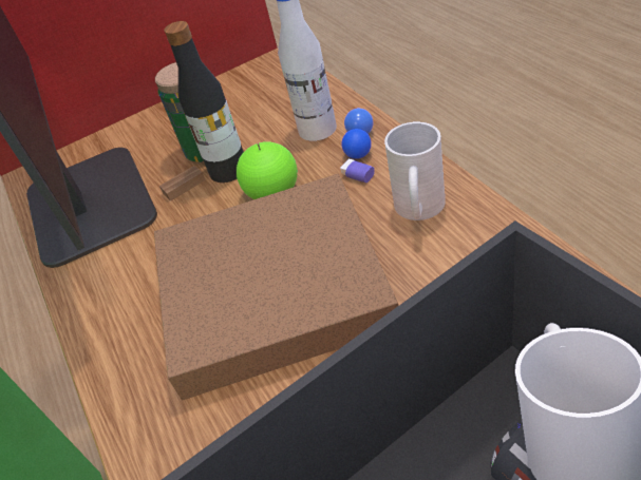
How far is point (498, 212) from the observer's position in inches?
31.60

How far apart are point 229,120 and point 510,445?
1.888 ft

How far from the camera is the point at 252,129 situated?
1035 millimetres

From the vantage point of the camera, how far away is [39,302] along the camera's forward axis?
211.1 centimetres

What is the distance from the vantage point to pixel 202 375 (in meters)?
0.674

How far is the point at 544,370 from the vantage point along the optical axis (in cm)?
49.1

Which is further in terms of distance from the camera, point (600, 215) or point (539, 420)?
point (600, 215)

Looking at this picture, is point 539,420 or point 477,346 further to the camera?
point 477,346

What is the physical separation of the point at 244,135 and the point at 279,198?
23.6cm

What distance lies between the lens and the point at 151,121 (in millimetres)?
1110

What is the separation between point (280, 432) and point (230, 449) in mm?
43

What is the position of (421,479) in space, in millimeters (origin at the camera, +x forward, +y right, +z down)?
(582, 91, 216)

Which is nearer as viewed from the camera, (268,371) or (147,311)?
(268,371)

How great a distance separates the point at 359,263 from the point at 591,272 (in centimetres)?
28.0

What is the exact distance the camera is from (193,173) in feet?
3.134

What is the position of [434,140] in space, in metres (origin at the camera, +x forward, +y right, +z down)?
(0.790, 0.139, -0.121)

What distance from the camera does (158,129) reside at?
1.089m
